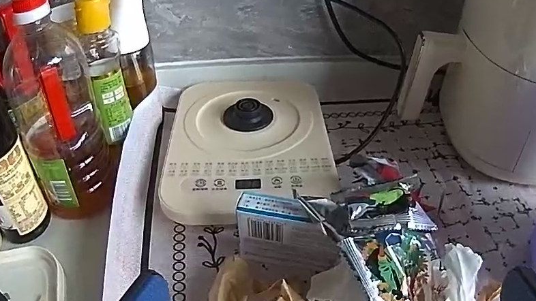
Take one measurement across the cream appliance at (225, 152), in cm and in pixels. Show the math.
True size ≈ 17.1 cm
Opposite edges: (165, 154), (331, 151)
Size in pixels = sqrt((331 - 165)^2 + (154 - 151)^2) = 166 px
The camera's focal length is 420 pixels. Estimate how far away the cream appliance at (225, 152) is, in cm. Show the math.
Depth = focal length * true size / size in pixels = 420 * 17.1 / 166 = 43.3 cm
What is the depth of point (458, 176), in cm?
46.0
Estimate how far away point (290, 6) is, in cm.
49.5
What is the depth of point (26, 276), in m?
0.284
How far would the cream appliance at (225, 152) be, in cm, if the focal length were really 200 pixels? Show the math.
Depth = focal length * true size / size in pixels = 200 * 17.1 / 166 = 20.6 cm
